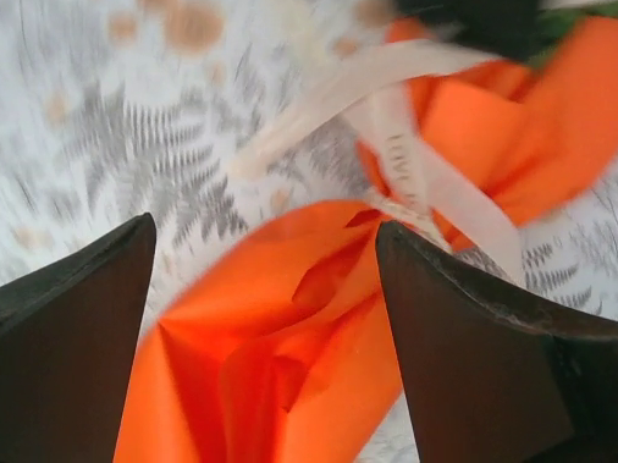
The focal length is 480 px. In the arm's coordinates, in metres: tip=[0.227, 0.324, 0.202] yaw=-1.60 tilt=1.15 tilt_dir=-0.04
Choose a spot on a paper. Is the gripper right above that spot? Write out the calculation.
Paper: at (268, 365)
Going straight down, the gripper lands at: (261, 265)
Gap right in the picture ≈ 0.005 m
Gap up in the picture ≈ -0.056 m
Picture right, in the arm's axes = (cos(yaw), sin(yaw)) = (cos(-1.60), sin(-1.60)) = (-0.029, -1.000)
Picture up, in the arm's axes = (-sin(yaw), cos(yaw)) = (1.000, -0.029)
Move = gap right * picture right + gap up * picture up = 0.005 * (-0.029, -1.000) + (-0.056) * (1.000, -0.029) = (-0.056, -0.003) m
New position = tip + move = (0.227, 0.324) + (-0.056, -0.003) = (0.171, 0.321) m
Distance to move = sqrt((-0.056)^2 + (-0.003)^2) = 0.056 m
Lined up (within 0.02 m)? 0.056 >= 0.02, so no
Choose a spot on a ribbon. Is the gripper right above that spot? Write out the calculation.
Ribbon: at (365, 78)
Going straight down, the gripper lands at: (261, 265)
Gap right in the picture ≈ 0.066 m
Gap up in the picture ≈ 0.115 m
Picture right, in the arm's axes = (cos(yaw), sin(yaw)) = (cos(-1.60), sin(-1.60)) = (-0.029, -1.000)
Picture up, in the arm's axes = (-sin(yaw), cos(yaw)) = (1.000, -0.029)
Move = gap right * picture right + gap up * picture up = 0.066 * (-0.029, -1.000) + 0.115 * (1.000, -0.029) = (0.113, -0.069) m
New position = tip + move = (0.227, 0.324) + (0.113, -0.069) = (0.340, 0.255) m
Distance to move = sqrt(0.113^2 + (-0.069)^2) = 0.132 m
Lined up (within 0.02 m)? 0.132 >= 0.02, so no
